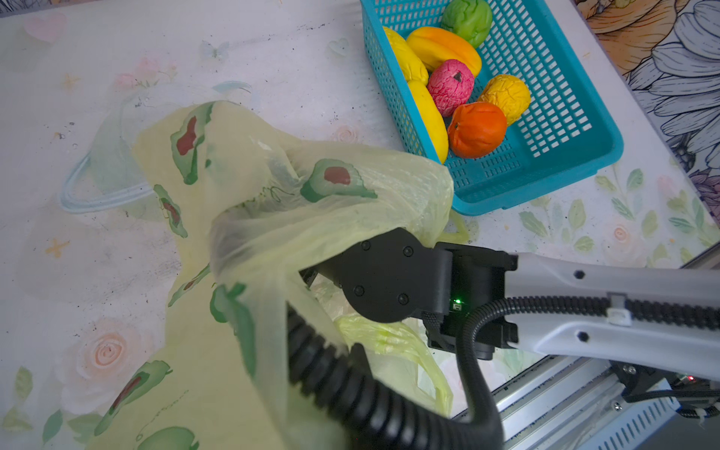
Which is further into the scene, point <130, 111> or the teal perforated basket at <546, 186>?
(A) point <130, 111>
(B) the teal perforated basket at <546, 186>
A
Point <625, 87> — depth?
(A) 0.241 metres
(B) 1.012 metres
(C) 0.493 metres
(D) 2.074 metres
C
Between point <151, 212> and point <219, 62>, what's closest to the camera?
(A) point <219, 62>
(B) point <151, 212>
B
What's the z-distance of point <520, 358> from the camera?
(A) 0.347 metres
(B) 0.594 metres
A
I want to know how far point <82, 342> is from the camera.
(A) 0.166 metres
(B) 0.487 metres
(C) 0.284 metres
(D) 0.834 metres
C
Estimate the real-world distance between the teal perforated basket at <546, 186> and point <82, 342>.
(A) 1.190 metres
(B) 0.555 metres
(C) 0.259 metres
B
